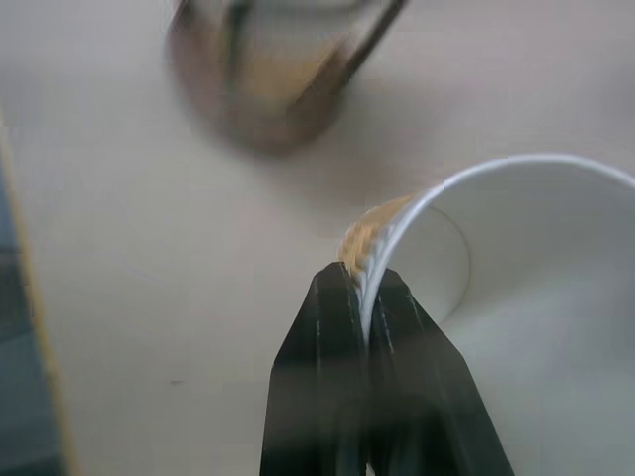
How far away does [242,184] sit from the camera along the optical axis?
22.2 centimetres

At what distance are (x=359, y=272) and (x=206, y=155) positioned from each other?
0.545 ft

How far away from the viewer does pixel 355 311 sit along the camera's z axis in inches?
2.72

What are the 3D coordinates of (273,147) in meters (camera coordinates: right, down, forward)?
(-0.022, -0.052, 0.225)

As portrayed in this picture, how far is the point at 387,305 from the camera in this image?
0.225ft

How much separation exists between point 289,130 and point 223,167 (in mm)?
43

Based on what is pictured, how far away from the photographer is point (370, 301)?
0.232 feet

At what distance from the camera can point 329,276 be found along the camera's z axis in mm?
77

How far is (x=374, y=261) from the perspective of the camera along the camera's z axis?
0.075 meters

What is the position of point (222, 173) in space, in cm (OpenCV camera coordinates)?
(-5.0, -3.6, 22.0)

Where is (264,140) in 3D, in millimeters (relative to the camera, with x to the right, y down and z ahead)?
(-27, -55, 223)

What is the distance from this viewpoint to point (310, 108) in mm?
228

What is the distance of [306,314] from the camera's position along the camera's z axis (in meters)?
0.069

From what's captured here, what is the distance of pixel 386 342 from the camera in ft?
0.208

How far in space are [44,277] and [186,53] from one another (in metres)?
0.141
